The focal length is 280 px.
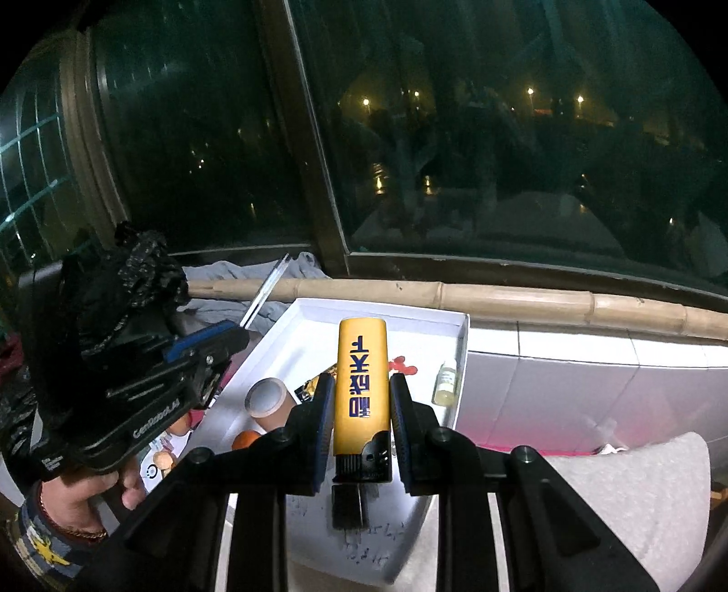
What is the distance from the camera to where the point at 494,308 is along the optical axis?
320 mm

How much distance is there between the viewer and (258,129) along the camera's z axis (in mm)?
405

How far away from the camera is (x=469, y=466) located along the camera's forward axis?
0.197 feet

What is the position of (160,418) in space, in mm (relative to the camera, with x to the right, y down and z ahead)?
(-98, 54, 104)

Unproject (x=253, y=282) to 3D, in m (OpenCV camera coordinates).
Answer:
(-0.192, -0.047, 0.476)

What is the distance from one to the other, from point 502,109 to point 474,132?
0.05 meters

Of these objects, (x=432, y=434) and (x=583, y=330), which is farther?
(x=583, y=330)

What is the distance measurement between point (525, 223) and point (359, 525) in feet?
1.30

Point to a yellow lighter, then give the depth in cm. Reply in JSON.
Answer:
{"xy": [363, 387], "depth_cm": 11.3}

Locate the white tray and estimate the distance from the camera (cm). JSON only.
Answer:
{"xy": [462, 360], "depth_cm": 28.5}

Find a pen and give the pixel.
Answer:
(266, 292)

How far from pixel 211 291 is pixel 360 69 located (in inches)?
19.05

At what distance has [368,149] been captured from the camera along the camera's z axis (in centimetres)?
34.4

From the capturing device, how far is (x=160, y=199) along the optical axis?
62.0cm

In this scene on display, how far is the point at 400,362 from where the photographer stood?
33.6 cm

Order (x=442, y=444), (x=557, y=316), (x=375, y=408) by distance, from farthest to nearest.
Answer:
(x=557, y=316), (x=375, y=408), (x=442, y=444)

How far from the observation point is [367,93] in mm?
292

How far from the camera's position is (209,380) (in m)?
0.17

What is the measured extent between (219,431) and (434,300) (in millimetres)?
312

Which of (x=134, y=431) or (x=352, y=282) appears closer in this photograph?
(x=134, y=431)
